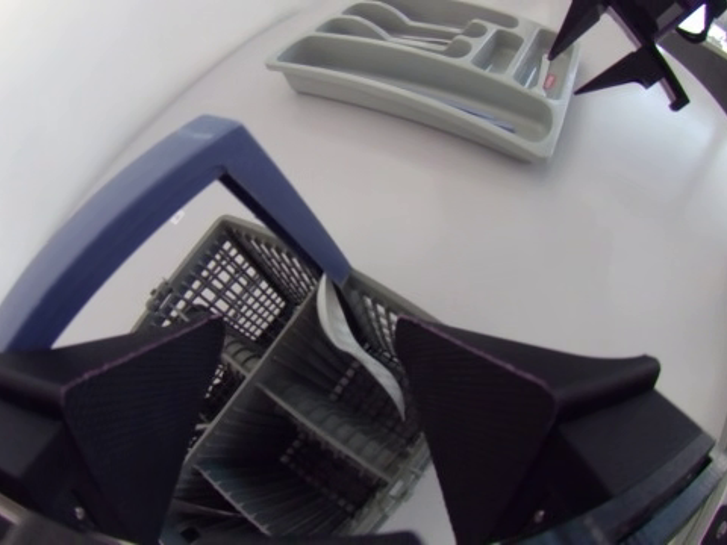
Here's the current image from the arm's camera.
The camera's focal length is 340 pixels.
**quick q: the spot at (x=483, y=168) under 0.2 m from the cam? Yes or no?**
no

**I'd like the distance from the camera to the spot at (x=203, y=221). Use metres.**
0.339 m from the camera.

**Give me the depth of the spot at (x=299, y=171). Use metres.**
About 0.343 m.

**whats closer to the camera the spot at (x=480, y=191) or the spot at (x=314, y=444)**
The closer one is the spot at (x=314, y=444).

**I need the actual distance from the spot at (x=409, y=507) to the spot at (x=314, y=189), not the on-screen one. Use metres.**
Looks like 0.288 m.

**Could you estimate how far the spot at (x=409, y=507) is from the camera (metres)?**
That's 0.192 m.

**depth from camera for the spot at (x=314, y=189)
Use metres.**
Its depth is about 0.327 m.

**Based on this photo, what's the distance between the spot at (x=299, y=171) and the spot at (x=483, y=168) (metres)?**
I'd say 0.188 m.

